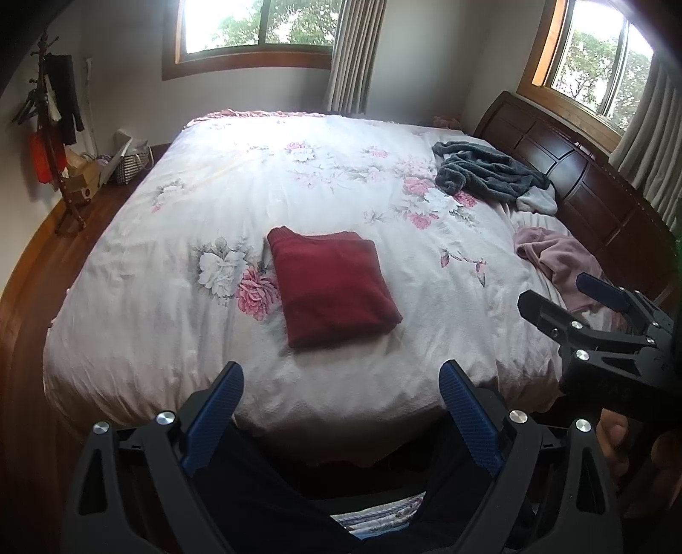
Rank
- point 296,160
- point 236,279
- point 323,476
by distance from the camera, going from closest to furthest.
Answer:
point 236,279 < point 323,476 < point 296,160

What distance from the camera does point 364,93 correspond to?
63.15 inches

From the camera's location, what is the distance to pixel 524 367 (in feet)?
1.742

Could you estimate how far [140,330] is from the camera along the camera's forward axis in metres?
0.434

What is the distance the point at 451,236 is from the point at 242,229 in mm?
646

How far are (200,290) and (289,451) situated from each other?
1.373 feet

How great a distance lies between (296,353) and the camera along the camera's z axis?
489 mm

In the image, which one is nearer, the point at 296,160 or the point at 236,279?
the point at 236,279

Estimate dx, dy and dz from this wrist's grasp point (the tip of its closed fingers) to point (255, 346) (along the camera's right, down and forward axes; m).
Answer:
(-0.166, 0.072, 0.350)

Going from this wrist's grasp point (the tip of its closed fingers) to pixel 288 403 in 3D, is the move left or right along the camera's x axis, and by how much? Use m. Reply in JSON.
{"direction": "left", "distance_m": 0.094}

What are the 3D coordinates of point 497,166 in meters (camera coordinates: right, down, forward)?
(0.761, -0.607, 1.002)

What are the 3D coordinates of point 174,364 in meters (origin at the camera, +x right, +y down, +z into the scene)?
(-0.324, 0.142, 0.420)

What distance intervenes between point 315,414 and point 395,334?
0.786ft

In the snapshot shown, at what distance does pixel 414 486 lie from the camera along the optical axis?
413 millimetres

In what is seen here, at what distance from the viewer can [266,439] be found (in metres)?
0.443

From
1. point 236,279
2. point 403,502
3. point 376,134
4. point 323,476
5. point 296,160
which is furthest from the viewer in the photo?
point 376,134

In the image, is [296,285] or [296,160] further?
[296,160]

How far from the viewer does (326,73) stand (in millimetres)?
1548

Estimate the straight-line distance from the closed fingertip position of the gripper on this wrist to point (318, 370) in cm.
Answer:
36.8

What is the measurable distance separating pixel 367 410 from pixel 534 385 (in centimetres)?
48.0

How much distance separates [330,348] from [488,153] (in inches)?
49.10

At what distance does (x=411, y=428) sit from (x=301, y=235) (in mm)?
570

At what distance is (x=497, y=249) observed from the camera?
803mm

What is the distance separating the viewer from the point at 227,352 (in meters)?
0.462

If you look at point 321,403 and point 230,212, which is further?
point 230,212

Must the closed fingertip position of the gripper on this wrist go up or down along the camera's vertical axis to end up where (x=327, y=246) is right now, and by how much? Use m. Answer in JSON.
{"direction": "up", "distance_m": 0.140}

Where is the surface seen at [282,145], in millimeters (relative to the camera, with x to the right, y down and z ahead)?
(-275, -683, 1076)
